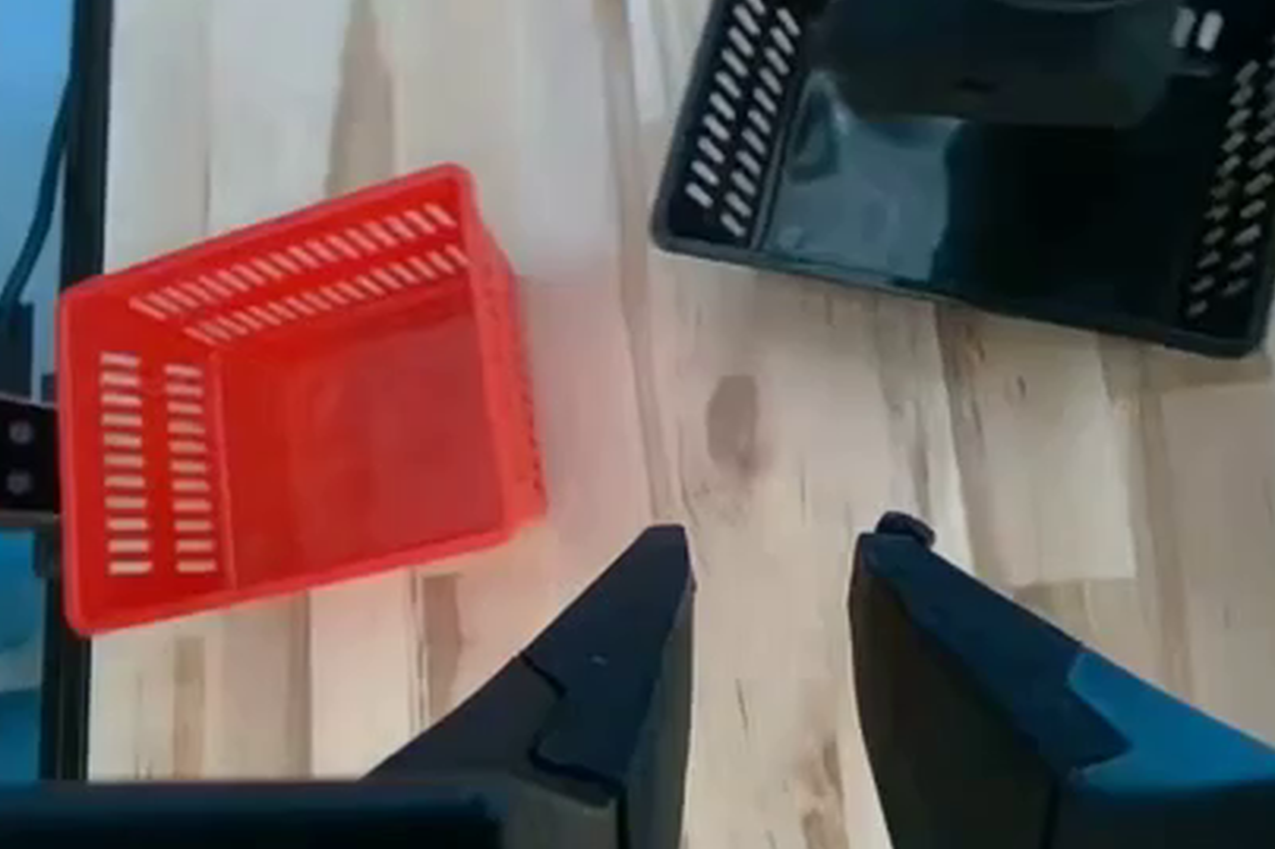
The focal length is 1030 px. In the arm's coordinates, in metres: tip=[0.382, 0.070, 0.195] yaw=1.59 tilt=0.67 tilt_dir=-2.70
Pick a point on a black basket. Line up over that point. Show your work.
Black basket: at (1084, 228)
Where the gripper would land: (928, 615)
Gap right in the image ≈ 0.050 m
Gap up in the image ≈ 0.110 m
Image right, in the arm's axes = (cos(yaw), sin(yaw)) = (cos(1.59), sin(1.59)) = (-0.019, 1.000)
Image up, in the arm's axes = (-sin(yaw), cos(yaw)) = (-1.000, -0.019)
Move = gap right × image right + gap up × image up = 0.050 × (-0.019, 1.000) + 0.110 × (-1.000, -0.019) = (-0.111, 0.048) m
New position = tip + move = (0.382, 0.070) + (-0.111, 0.048) = (0.271, 0.118) m
Distance to move = √((-0.111)² + 0.048²) = 0.121 m
Lined up to begin with (within 0.02 m)? 0.121 ≥ 0.02, so no
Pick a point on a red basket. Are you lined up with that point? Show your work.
Red basket: at (291, 367)
Where the gripper would land: (928, 615)
Gap right in the image ≈ -0.220 m
Gap up in the image ≈ 0.088 m
Image right, in the arm's axes = (cos(yaw), sin(yaw)) = (cos(1.59), sin(1.59)) = (-0.019, 1.000)
Image up, in the arm's axes = (-sin(yaw), cos(yaw)) = (-1.000, -0.019)
Move = gap right × image right + gap up × image up = -0.220 × (-0.019, 1.000) + 0.088 × (-1.000, -0.019) = (-0.084, -0.222) m
New position = tip + move = (0.382, 0.070) + (-0.084, -0.222) = (0.298, -0.152) m
Distance to move = √((-0.084)² + (-0.222)²) = 0.237 m
Lined up (within 0.02 m)? 0.237 ≥ 0.02, so no
